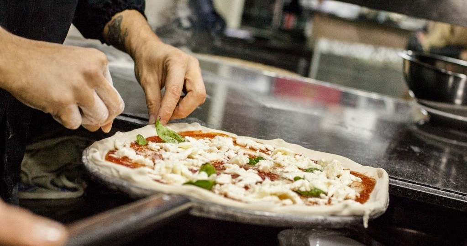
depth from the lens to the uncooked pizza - 77.0cm
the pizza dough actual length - 30.7cm
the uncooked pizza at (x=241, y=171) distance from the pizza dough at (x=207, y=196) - 8.9cm
